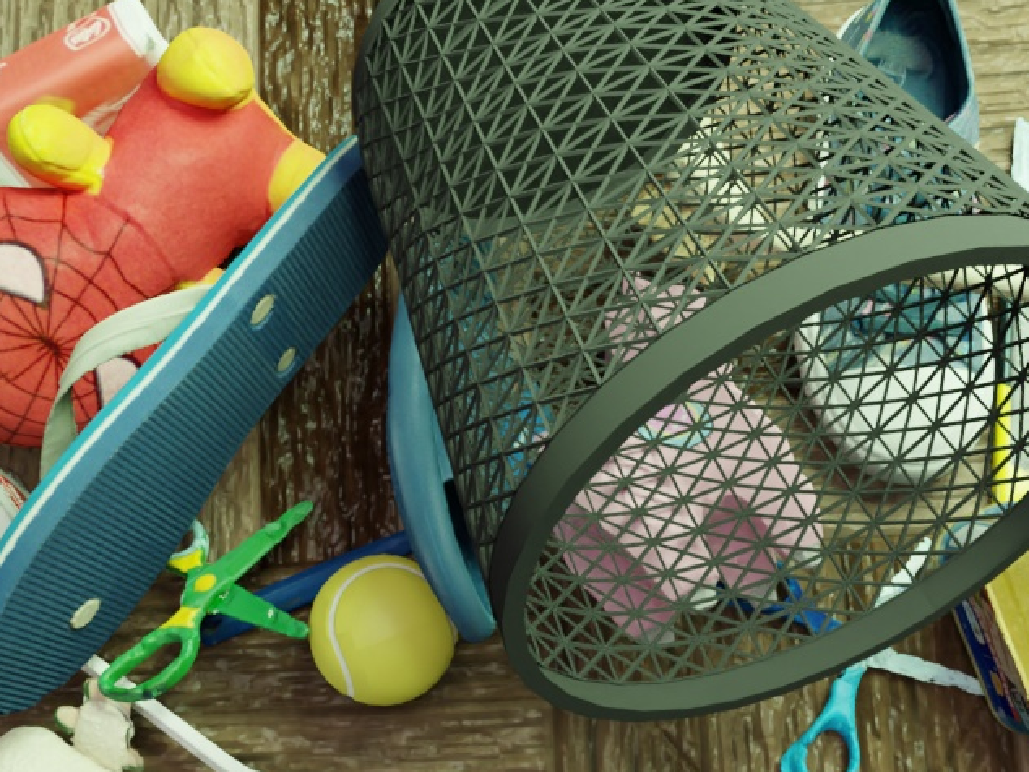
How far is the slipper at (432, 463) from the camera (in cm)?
64.3
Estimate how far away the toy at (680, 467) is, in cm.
64.4
